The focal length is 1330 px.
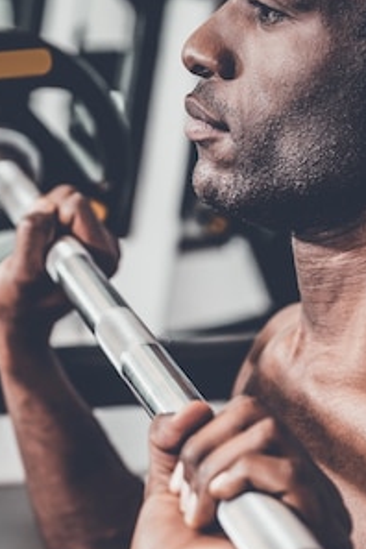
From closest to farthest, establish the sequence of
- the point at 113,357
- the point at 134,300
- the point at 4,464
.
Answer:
the point at 113,357, the point at 4,464, the point at 134,300

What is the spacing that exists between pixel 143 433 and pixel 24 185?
114 centimetres

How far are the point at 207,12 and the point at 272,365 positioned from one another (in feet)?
5.35

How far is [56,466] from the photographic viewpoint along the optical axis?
47.9 inches

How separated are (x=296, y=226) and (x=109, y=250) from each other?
299 millimetres

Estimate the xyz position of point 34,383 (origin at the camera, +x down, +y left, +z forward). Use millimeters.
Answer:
(102, 139, 1242)

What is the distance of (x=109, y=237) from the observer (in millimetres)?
1253

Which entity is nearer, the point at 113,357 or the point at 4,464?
the point at 113,357

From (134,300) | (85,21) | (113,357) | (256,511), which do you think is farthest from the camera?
(85,21)

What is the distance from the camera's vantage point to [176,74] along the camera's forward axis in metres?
2.74

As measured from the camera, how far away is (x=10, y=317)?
1244 millimetres

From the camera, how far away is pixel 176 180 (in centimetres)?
277

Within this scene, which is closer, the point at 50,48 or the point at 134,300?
the point at 50,48

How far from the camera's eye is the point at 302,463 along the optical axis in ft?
2.22

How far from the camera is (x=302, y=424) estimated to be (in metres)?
0.99

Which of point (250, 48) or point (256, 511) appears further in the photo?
point (250, 48)

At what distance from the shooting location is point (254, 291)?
10.9 ft

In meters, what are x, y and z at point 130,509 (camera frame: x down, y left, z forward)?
(0.21, 0.05, 1.21)

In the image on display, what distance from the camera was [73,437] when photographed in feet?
4.03

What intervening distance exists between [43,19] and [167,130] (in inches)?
53.4

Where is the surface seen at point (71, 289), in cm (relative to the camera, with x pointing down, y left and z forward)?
(1, 9, 109)

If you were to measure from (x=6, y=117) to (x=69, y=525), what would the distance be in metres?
0.63

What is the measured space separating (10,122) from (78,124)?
13cm
